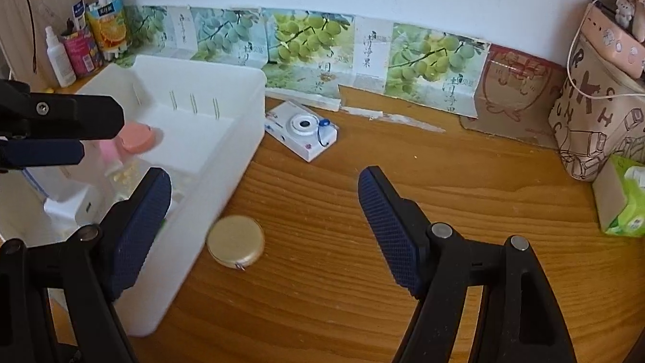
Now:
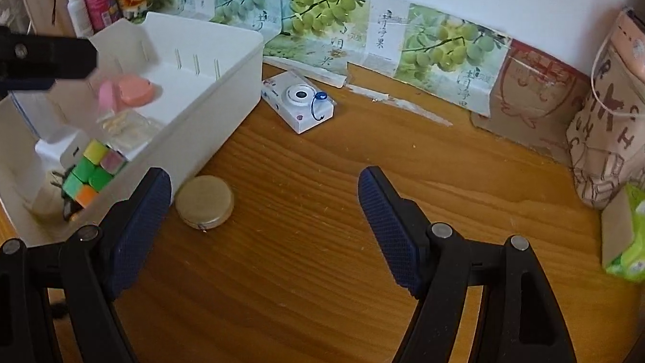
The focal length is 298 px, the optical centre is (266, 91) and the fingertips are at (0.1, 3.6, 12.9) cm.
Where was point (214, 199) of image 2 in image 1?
[245, 237]
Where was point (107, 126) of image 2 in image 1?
[119, 179]
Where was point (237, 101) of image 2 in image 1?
[245, 138]
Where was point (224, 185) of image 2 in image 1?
[252, 223]
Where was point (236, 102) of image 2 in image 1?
[244, 139]
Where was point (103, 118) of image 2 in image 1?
[112, 170]
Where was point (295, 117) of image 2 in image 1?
[304, 146]
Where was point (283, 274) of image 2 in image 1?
[324, 294]
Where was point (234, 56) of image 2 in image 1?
[236, 94]
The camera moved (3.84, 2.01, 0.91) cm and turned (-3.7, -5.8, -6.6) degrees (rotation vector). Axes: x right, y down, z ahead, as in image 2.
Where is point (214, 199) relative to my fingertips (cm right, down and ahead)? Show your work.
Same point in image 1: (245, 237)
Lens distortion: large, but it has little effect on this depth
Without the rotation = (245, 237) rotated by (3.7, 5.8, 6.6) degrees = (260, 212)
Parallax in x = 260 - 214 = 46 px
Pixels from centre = 260 - 266 = -6 px
Depth = (focal length * move right - pixels from centre * move ahead) / parallax = (298 * 3.84 - (-6) * 0.91) / 46 = (1144.32 - (-5.46)) / 46 = 1149.78 / 46 = 25.0 cm
Right of the camera: about -4.6 cm
Down from the camera: about 9.6 cm
From the fingertips = (right, down, depth) - fingertips = (-4.6, 9.6, 25.0) - (0.1, 3.6, 12.9) = (-4.7, 6.0, 12.1) cm
Between the fingers? no
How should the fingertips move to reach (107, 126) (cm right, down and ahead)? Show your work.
Same point in image 1: (119, 179)
Lens distortion: large, but it has little effect on this depth
Without the rotation = (119, 179) rotated by (3.7, 5.8, 6.6) degrees = (149, 140)
Parallax in x = 149 - 107 = 42 px
Pixels from centre = 149 - 266 = -117 px
Depth = (focal length * move right - pixels from centre * move ahead) / parallax = (298 * 3.84 - (-117) * 0.91) / 42 = (1144.32 - (-106.47)) / 42 = 1250.79 / 42 = 29.8 cm
Right of the camera: about -17.7 cm
Down from the camera: about 3.9 cm
From the fingertips = (right, down, depth) - fingertips = (-17.7, 3.9, 29.8) - (0.1, 3.6, 12.9) = (-17.8, 0.3, 16.9) cm
Between the fingers? no
